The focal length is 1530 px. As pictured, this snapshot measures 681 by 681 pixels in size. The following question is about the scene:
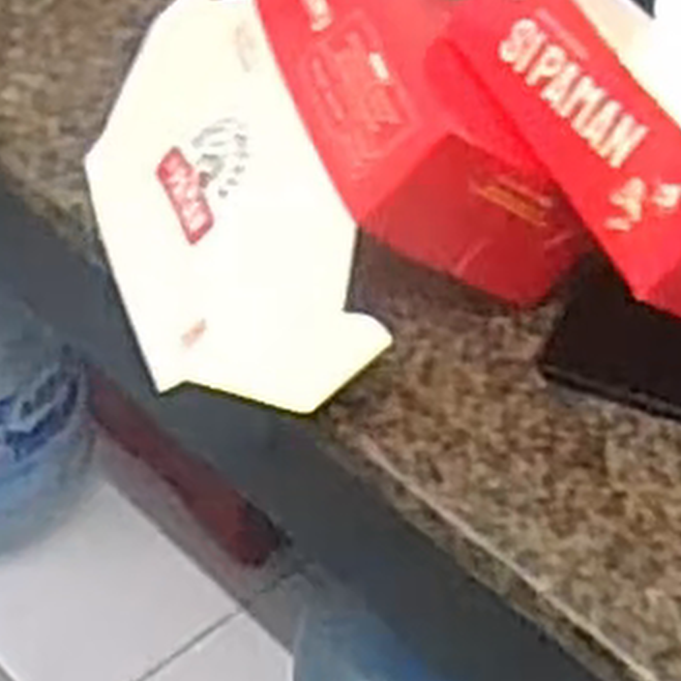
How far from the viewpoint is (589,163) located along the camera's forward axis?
2.071ft

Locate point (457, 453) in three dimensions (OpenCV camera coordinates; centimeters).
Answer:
(5.0, 4.8, 65.5)

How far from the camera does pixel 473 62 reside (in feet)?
2.264

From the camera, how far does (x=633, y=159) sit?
24.16 inches

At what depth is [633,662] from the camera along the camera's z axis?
585 mm

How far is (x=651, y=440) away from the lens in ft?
2.173

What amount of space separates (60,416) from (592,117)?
1013mm

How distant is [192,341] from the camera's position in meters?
0.682

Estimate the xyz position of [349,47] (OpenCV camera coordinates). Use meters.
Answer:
(0.004, -0.131, 0.682)

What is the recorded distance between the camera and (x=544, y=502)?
0.635 metres

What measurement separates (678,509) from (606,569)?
0.150ft

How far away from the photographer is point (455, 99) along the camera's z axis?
664 mm

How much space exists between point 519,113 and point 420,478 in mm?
164

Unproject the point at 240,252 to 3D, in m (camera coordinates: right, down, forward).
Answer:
(-0.045, -0.040, 0.690)

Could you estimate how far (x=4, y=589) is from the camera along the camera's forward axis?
61.60 inches

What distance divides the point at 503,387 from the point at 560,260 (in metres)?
0.062

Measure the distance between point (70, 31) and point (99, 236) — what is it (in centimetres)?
18.2

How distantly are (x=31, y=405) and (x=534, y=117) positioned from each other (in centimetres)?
97.0
